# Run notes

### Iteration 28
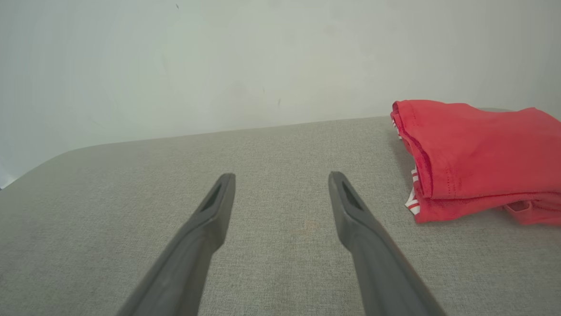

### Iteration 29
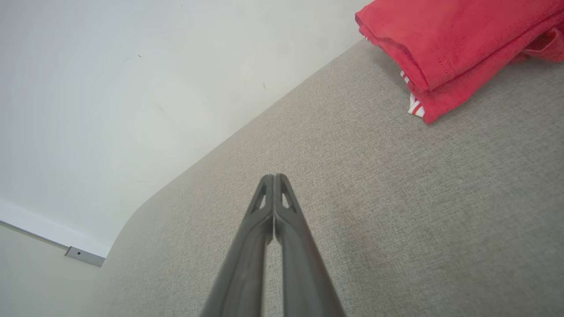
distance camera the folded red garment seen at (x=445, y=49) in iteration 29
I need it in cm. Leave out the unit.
14.7

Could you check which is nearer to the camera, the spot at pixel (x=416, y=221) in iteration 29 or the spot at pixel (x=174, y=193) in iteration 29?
spot at pixel (x=416, y=221) in iteration 29

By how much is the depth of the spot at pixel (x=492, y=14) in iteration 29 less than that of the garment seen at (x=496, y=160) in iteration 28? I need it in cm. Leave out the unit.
6.0

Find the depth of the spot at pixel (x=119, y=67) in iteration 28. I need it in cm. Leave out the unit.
62.7

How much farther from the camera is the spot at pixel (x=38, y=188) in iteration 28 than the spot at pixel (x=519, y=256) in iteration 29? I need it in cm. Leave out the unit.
31.0

